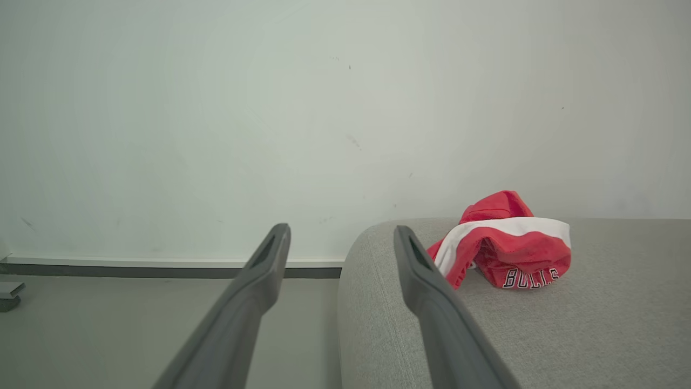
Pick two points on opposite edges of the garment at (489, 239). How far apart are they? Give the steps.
True size: about 14.3 cm
Edges: (441, 240), (569, 239)
Size in pixels = sqrt((569 - 441)^2 + (240 - 239)^2) = 128 px
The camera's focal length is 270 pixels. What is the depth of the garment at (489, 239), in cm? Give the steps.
Depth = focal length * true size / size in pixels = 270 * 14.3 / 128 = 30.2 cm
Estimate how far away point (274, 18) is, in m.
0.539
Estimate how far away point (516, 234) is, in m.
0.286
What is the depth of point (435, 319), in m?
0.071
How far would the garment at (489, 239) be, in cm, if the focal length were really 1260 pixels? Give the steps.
Depth = focal length * true size / size in pixels = 1260 * 14.3 / 128 = 140.8 cm
